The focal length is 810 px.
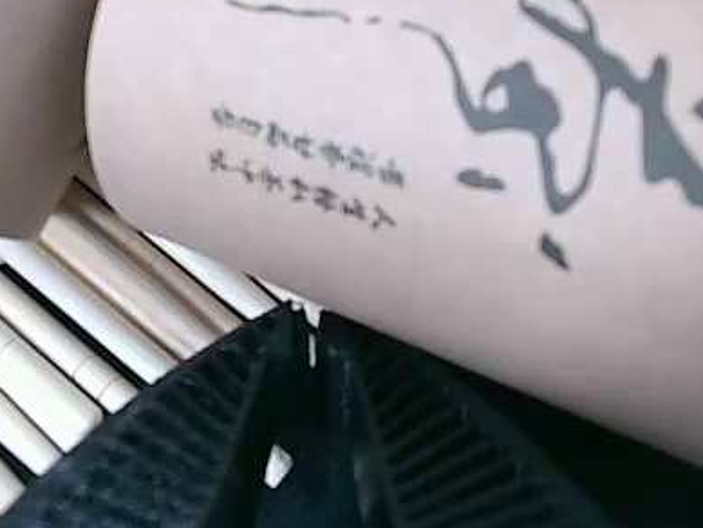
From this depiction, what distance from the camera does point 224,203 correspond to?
114mm

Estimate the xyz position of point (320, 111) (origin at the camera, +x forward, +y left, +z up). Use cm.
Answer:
(10.0, 0.4, 1.9)

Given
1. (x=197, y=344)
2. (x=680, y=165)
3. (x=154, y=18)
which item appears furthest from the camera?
(x=197, y=344)

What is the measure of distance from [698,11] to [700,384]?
0.040 metres

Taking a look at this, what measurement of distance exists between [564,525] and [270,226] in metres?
0.053

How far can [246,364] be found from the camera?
11.9 cm

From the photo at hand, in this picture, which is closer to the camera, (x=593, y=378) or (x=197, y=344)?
(x=593, y=378)

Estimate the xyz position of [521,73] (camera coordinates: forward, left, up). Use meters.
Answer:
(0.089, -0.019, 0.021)

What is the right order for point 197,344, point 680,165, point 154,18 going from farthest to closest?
point 197,344
point 154,18
point 680,165

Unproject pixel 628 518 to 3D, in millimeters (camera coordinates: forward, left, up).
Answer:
(145, -49, -45)

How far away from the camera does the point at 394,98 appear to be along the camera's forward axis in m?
0.096

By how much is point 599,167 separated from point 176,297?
10.2 cm

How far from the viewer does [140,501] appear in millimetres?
93

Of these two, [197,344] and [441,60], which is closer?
[441,60]

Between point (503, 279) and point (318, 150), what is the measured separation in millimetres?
28

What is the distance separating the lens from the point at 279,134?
0.104m

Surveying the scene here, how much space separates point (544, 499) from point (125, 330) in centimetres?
9.8

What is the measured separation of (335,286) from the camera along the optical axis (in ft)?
0.369

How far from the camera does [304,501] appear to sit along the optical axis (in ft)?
0.501

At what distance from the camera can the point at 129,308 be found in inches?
6.45

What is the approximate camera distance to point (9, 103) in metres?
0.127

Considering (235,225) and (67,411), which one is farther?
(67,411)

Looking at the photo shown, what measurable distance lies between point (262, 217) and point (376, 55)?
28 mm
